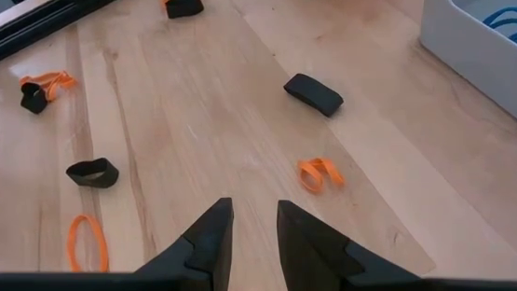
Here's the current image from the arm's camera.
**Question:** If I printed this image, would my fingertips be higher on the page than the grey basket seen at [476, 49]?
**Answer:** No.

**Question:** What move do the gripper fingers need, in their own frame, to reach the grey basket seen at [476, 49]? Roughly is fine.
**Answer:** Right by 18 centimetres / up by 5 centimetres / forward by 15 centimetres.

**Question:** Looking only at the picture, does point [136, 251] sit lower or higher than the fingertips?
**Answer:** Lower.

